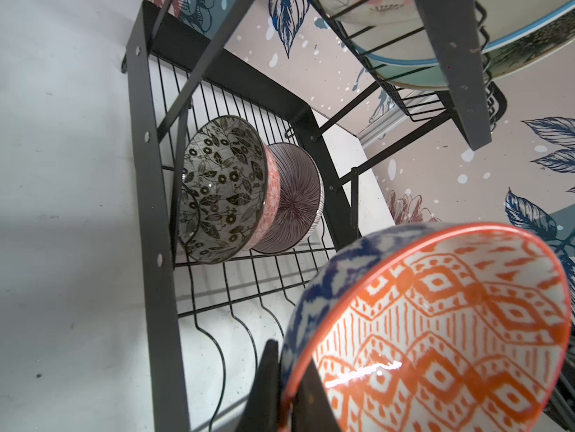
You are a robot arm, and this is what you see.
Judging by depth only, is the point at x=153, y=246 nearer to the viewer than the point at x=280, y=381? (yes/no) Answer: no
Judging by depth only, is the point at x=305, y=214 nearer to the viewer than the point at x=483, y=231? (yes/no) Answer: no
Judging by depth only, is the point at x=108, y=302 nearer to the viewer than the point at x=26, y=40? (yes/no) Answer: yes
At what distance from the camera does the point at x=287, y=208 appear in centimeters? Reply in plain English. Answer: The point at x=287, y=208 is at a depth of 28.5 centimetres.
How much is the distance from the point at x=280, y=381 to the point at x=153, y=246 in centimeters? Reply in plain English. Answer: As the crow flies, the point at x=280, y=381 to the point at x=153, y=246 is 13.7 centimetres.
